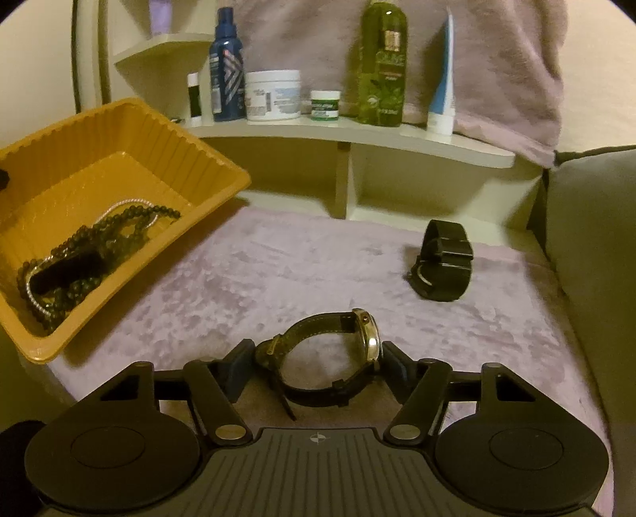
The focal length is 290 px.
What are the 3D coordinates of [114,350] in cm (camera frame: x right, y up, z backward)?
(-13.7, -5.2, -16.3)

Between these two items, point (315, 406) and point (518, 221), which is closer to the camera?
point (315, 406)

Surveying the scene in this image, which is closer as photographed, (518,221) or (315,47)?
(315,47)

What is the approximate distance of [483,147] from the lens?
0.765 feet

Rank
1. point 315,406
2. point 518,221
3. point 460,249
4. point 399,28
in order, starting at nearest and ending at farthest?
point 315,406 < point 460,249 < point 399,28 < point 518,221

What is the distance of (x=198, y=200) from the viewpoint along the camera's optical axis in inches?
12.35

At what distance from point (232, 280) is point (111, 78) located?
0.369 meters

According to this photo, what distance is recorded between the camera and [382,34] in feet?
0.686

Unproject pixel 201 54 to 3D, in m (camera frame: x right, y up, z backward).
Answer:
(-0.165, 0.316, -0.319)

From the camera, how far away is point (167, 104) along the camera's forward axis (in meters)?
0.383

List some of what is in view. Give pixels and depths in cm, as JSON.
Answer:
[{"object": "gold watch", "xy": [368, 337], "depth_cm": 13.0}]

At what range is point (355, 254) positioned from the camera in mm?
253

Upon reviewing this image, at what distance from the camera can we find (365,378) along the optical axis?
0.122 metres

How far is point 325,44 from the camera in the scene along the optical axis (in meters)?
0.263

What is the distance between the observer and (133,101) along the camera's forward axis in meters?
0.273

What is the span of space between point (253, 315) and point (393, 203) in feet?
0.778

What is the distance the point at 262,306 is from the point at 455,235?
0.143 metres

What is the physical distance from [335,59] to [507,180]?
24.6cm
